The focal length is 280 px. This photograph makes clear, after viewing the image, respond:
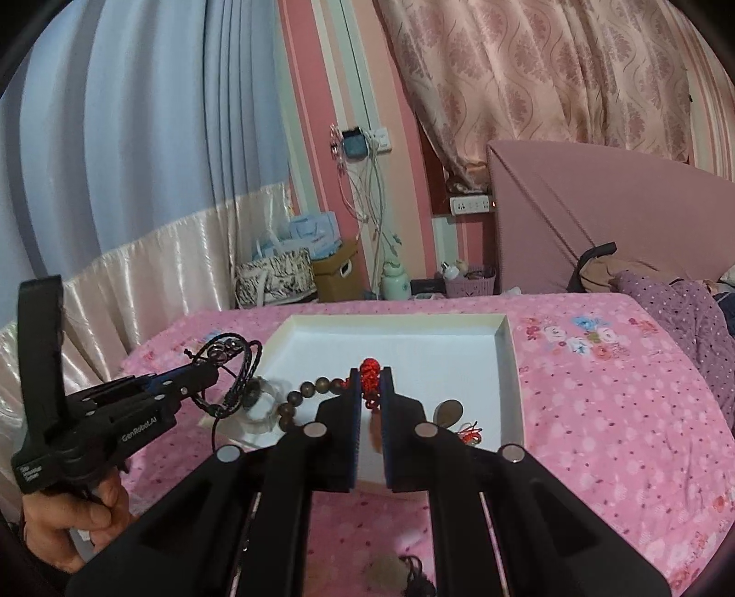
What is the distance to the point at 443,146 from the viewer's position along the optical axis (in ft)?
2.73

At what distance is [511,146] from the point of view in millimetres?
755

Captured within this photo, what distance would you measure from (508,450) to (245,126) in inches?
42.16

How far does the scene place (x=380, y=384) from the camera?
0.11 meters

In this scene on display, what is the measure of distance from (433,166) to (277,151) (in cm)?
62.3

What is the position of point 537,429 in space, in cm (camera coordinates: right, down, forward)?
(16.0, 12.0, 21.3)

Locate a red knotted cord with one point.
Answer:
(369, 370)

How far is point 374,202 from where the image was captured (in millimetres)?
1043

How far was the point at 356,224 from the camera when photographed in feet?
3.63

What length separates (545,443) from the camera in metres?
0.20

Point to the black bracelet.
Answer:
(234, 368)

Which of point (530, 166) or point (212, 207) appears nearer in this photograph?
point (212, 207)

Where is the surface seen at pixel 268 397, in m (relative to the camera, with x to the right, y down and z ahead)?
(-0.126, 0.121, 0.329)

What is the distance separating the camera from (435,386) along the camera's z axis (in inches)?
11.94

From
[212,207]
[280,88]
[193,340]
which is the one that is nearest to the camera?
[193,340]

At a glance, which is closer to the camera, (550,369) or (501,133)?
(550,369)

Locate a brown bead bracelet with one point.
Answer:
[313,388]

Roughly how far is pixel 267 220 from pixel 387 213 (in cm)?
48.3

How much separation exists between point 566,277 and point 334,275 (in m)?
0.83

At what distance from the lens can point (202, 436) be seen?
0.920 feet
